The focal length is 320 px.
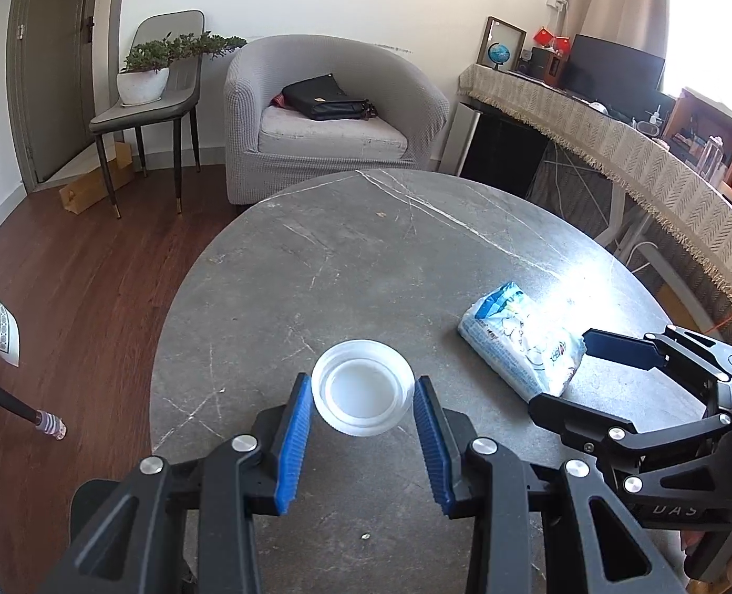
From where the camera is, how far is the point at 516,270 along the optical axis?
0.25 metres

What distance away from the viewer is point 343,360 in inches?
5.08

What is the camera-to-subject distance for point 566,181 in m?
1.32

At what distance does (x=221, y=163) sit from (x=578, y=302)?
5.382 ft

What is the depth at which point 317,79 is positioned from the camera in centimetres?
110.1

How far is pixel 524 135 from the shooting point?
4.296 ft

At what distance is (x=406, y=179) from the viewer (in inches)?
13.03

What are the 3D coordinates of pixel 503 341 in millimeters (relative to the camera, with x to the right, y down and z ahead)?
(75, 24, 164)

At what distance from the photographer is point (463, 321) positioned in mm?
180

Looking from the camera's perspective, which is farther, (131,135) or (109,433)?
(131,135)

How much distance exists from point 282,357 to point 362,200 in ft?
0.57

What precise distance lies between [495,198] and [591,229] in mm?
1244

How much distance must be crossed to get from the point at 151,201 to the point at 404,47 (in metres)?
1.34

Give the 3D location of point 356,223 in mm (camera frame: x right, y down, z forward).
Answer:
(-7, -57, 248)

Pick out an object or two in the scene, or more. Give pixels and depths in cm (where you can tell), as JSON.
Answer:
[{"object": "cloth-covered shelf", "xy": [628, 148]}, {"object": "grey armchair", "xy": [330, 140], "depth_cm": 89.2}, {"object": "pack", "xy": [518, 343], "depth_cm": 16.2}, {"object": "table", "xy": [366, 248], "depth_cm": 22.8}, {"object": "round white plastic lid", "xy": [363, 400], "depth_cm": 12.3}, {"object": "potted plant", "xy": [147, 75], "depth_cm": 74.5}]

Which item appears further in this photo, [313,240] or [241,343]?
[313,240]

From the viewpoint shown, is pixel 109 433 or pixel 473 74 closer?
pixel 109 433

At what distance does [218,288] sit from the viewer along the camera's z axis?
176 millimetres
